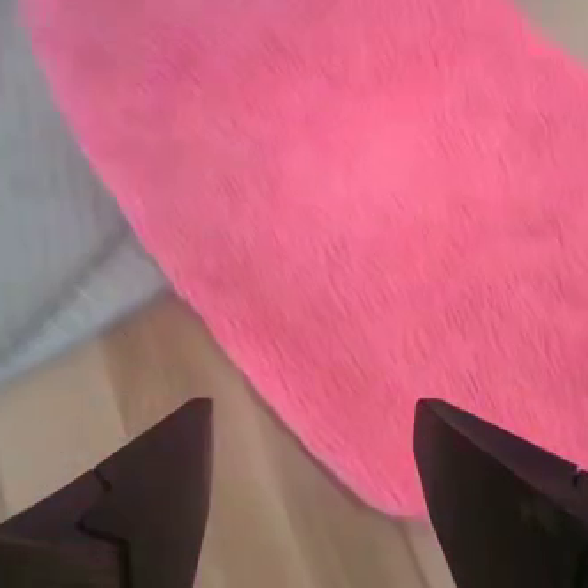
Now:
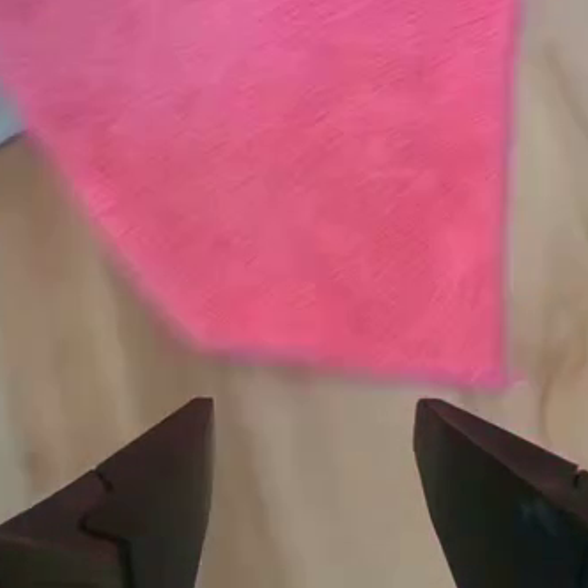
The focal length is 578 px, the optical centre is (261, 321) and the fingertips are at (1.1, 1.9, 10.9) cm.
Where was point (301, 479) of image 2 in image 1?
out of view
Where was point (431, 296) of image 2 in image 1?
out of view
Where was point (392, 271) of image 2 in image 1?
[567, 415]
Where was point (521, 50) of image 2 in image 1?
out of view
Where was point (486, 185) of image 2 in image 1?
out of view
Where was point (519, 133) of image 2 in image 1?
out of view
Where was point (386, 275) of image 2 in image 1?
[563, 419]
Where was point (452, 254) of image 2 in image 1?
out of view
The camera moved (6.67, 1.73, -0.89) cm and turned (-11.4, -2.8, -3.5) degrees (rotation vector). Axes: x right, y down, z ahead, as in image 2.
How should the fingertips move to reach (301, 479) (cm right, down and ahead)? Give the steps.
In image 1: out of view, so can't triangulate
Depth ≈ 20.1 cm
Right of the camera = (x - centre x) × depth / focal length = (301 - 261) × 20.1 / 578 = 1.4 cm
Down from the camera = (y - centre y) × depth / focal length = (479 - 321) × 20.1 / 578 = 5.5 cm
Offset = (right, down, depth) - fingertips = (1.4, 5.5, 20.1) - (1.1, 1.9, 10.9) = (0.3, 3.6, 9.2) cm
Would the fingertips close on that exact spot? no
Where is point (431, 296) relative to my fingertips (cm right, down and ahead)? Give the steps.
In image 1: out of view, so can't triangulate
Depth ≈ 20.0 cm
Right of the camera = (x - centre x) × depth / focal length = (431 - 261) × 20.0 / 578 = 5.9 cm
Down from the camera = (y - centre y) × depth / focal length = (296 - 321) × 20.0 / 578 = -0.9 cm
Offset = (right, down, depth) - fingertips = (5.9, -0.9, 20.0) - (1.1, 1.9, 10.9) = (4.8, -2.8, 9.1) cm
Would the fingertips close on that exact spot? no
